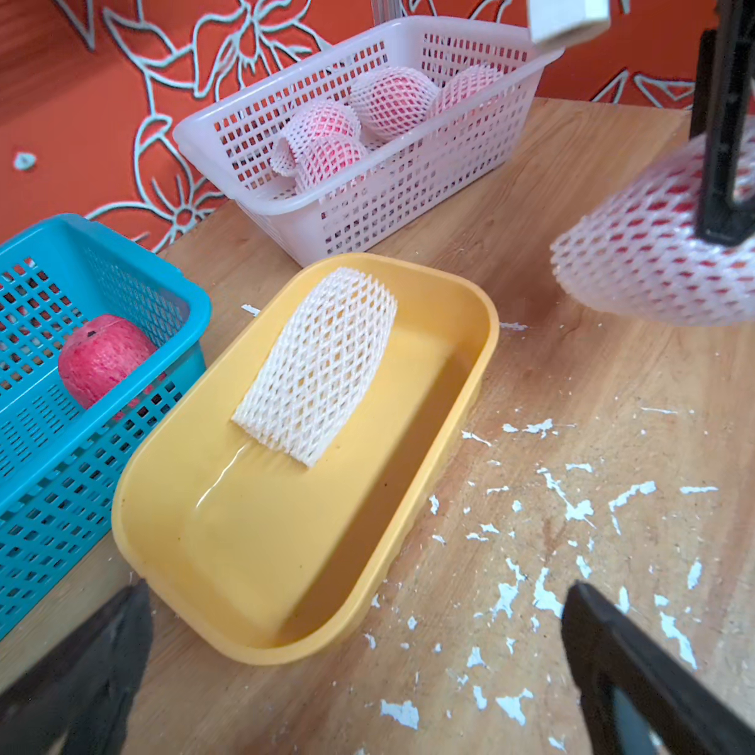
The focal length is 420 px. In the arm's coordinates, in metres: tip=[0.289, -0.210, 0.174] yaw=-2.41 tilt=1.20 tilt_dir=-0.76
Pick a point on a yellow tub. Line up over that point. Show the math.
Yellow tub: pixel (259, 541)
Spot straight below the gripper: (424, 693)
Gap right in the picture ≈ -0.097 m
Gap up in the picture ≈ 0.076 m
Picture right, in the arm's axes = (cos(yaw), sin(yaw)) = (cos(-2.41), sin(-2.41)) = (-0.744, -0.668)
Picture up, in the arm's axes = (-sin(yaw), cos(yaw)) = (0.668, -0.744)
Move = gap right × picture right + gap up × picture up = -0.097 × (-0.744, -0.668) + 0.076 × (0.668, -0.744) = (0.123, 0.008) m
New position = tip + move = (0.289, -0.210) + (0.123, 0.008) = (0.412, -0.202) m
Distance to move = √(0.123² + 0.008²) = 0.123 m
Already lined up (within 0.02 m)? 0.123 ≥ 0.02, so no
